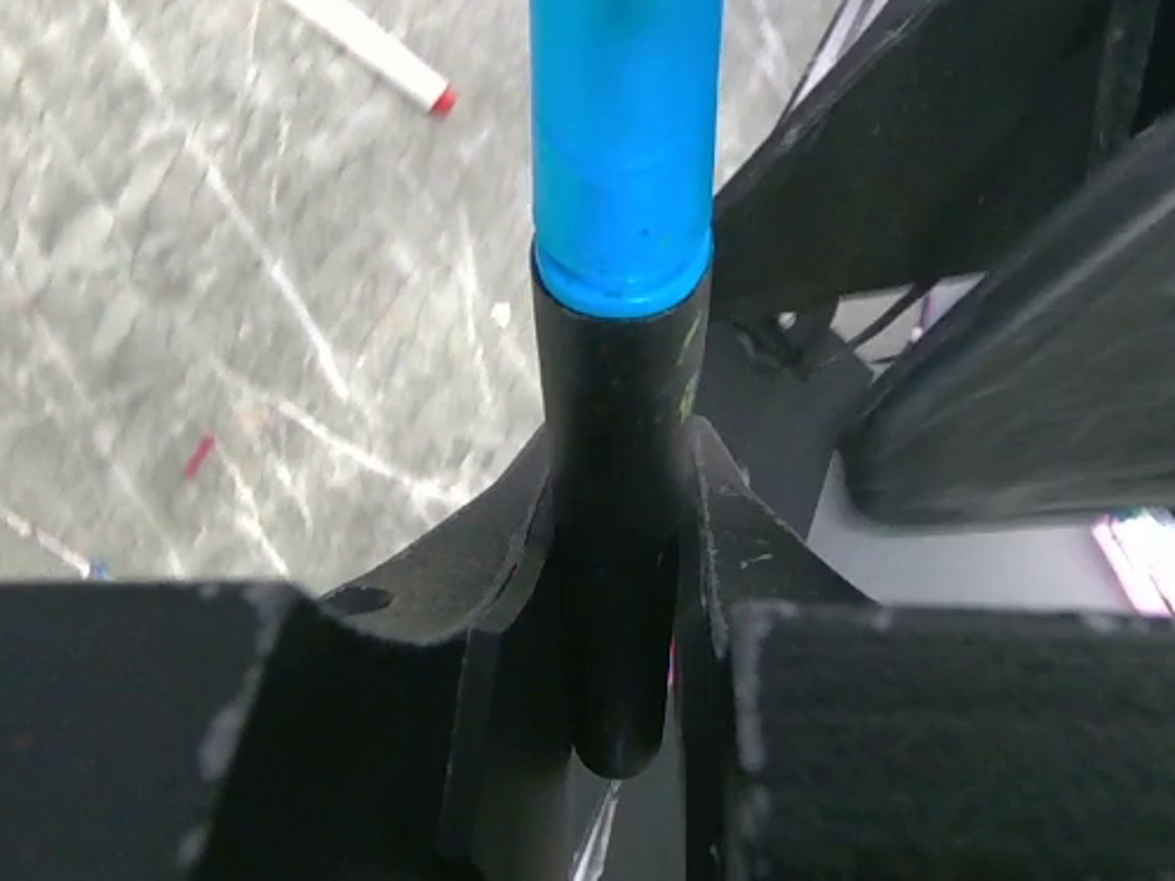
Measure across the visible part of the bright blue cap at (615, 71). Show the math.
True size ≈ 1.5 cm
Edge pixels: (532, 71), (717, 71)
Size in the image = 717 - 532 = 185 px
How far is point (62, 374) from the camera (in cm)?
29.5
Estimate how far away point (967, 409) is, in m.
0.083
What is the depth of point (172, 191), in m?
0.337
